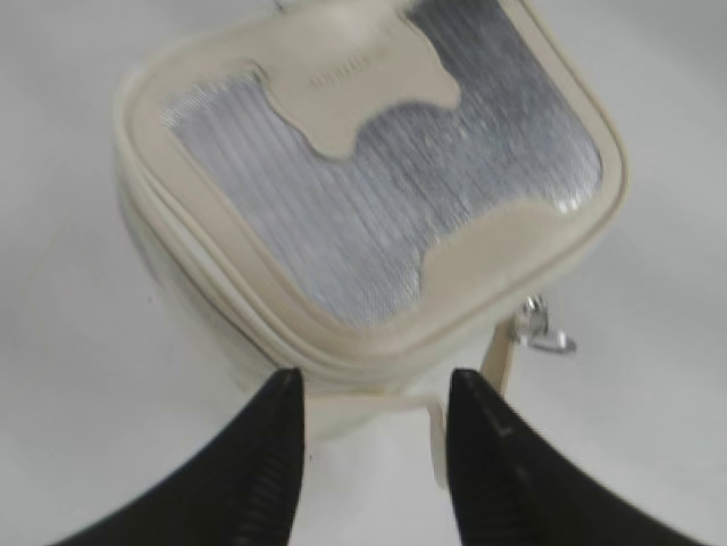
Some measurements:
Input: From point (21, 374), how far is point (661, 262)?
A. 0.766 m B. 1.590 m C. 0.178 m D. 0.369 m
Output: D
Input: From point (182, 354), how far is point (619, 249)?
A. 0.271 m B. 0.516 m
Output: A
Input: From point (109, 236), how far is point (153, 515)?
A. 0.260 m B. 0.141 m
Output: A
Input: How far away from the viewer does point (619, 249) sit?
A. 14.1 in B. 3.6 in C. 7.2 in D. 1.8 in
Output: A
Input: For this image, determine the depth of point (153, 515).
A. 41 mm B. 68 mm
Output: B
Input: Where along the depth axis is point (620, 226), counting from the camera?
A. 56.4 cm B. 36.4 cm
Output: B
